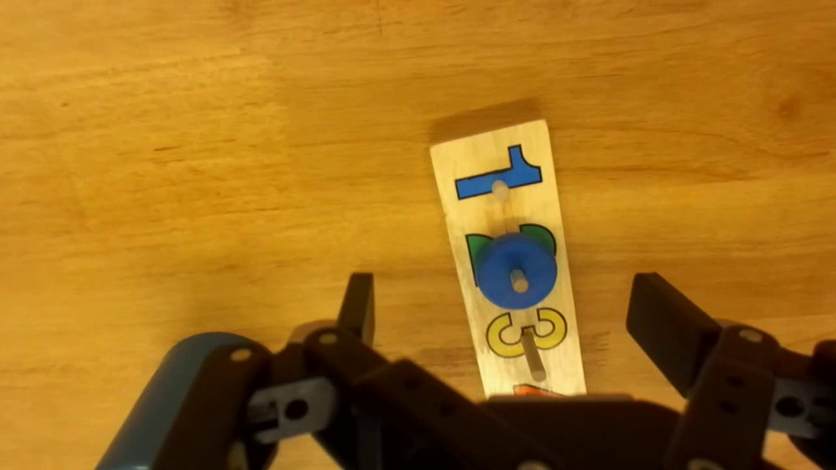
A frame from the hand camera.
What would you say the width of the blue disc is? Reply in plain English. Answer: About 3.8 cm.
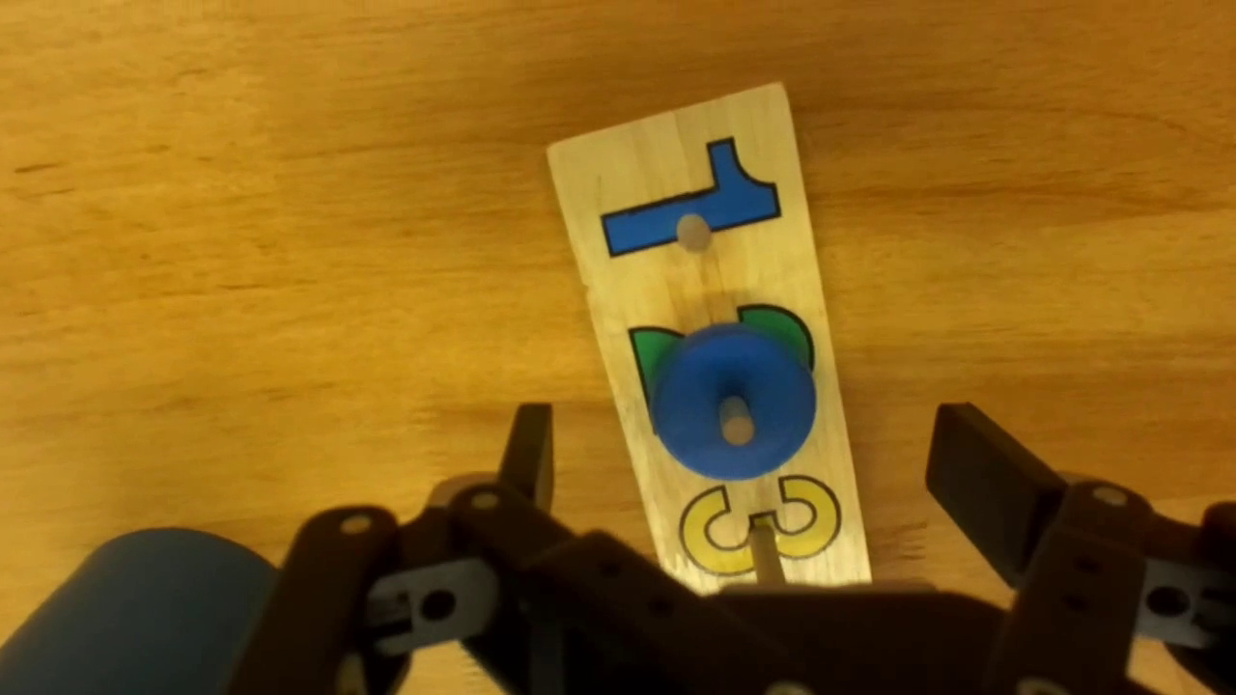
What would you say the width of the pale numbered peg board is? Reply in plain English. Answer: About 5.6 cm.
